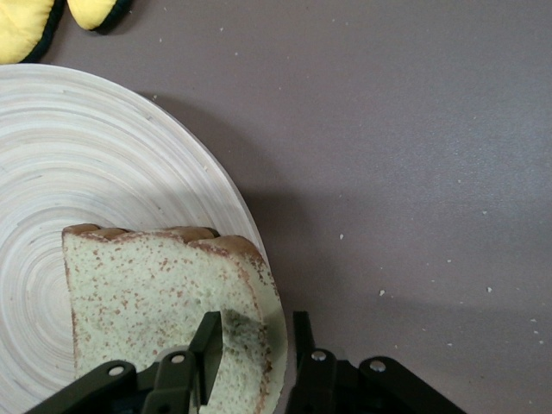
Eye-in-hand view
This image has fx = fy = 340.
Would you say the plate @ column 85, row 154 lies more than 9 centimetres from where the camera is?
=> Yes
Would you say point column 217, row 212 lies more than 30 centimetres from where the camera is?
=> No
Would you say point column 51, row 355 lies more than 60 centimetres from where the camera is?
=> No
